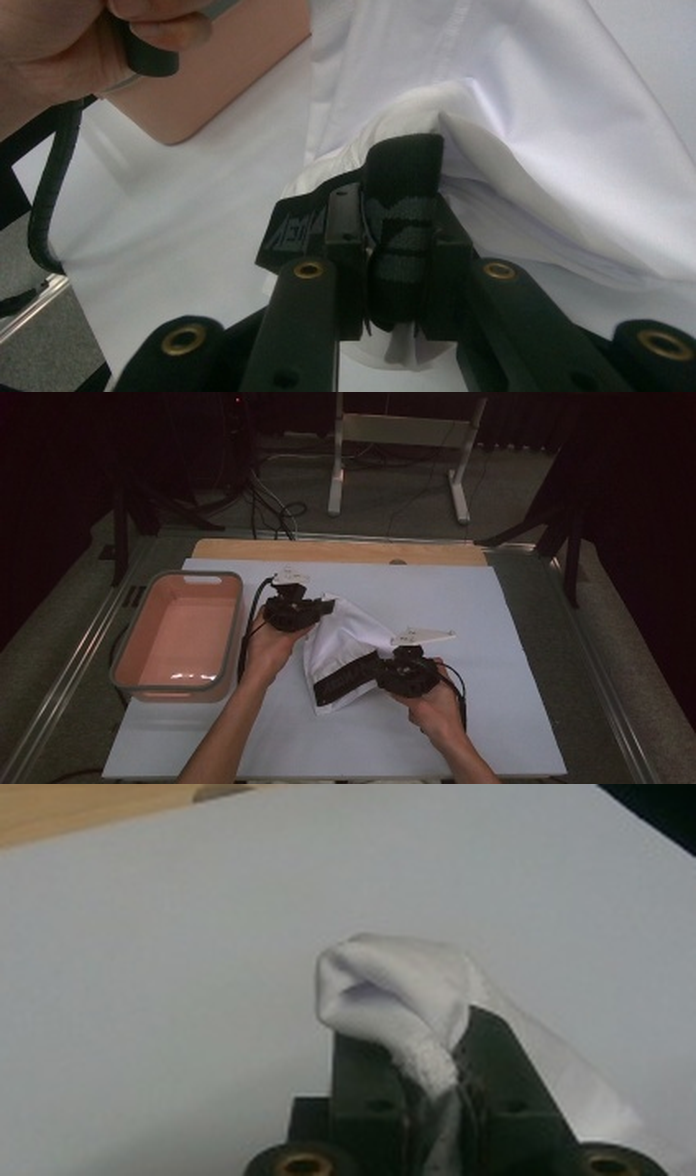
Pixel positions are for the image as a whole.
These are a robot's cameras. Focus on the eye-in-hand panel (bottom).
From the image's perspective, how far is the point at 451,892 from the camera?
0.38 metres

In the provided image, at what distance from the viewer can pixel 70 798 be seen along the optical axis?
388 mm

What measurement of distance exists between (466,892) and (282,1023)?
149 mm

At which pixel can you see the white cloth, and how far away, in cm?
(393, 987), 10.1 cm

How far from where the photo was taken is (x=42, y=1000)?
0.877 ft

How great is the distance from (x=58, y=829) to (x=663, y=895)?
1.171 ft

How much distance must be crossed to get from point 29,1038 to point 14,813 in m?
0.17

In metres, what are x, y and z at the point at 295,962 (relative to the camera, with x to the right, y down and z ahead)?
(-0.024, -0.007, 0.316)

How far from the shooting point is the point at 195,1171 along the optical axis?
9.24 inches

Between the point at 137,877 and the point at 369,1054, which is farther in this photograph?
the point at 137,877

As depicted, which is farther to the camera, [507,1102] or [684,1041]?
[684,1041]

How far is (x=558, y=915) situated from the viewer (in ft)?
1.29

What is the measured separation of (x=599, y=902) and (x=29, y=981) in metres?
0.31

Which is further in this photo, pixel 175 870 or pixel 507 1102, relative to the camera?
pixel 175 870

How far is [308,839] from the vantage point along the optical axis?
1.254 feet

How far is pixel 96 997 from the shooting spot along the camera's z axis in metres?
0.28

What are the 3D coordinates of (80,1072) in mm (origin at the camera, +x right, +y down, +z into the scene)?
(-98, 35, 250)

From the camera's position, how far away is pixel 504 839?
0.43 metres
